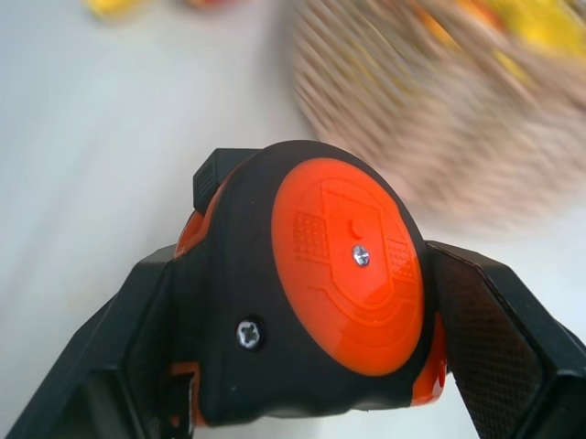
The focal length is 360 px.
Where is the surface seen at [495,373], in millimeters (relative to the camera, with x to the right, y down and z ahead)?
(40, 30, 68)

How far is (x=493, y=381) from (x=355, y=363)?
0.087 ft

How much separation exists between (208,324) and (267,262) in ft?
0.05

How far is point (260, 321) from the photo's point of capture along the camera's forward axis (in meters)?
0.07

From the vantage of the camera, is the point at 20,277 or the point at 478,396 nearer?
the point at 478,396

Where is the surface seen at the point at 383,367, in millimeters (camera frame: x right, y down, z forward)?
(20, 31, 75)

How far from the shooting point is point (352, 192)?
0.09 meters

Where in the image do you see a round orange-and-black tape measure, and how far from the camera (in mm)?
[316, 296], 74 mm

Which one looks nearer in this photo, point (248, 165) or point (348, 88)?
point (248, 165)

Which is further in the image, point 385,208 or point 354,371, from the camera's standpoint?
point 385,208

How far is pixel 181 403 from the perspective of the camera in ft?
0.22

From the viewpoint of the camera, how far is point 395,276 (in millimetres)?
86

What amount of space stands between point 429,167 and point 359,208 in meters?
0.11

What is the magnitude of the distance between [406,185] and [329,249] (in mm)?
136

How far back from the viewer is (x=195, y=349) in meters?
0.07

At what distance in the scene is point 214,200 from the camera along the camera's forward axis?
7.8 cm

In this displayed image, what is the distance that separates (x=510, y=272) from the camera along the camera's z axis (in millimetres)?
73

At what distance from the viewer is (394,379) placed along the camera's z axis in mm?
75
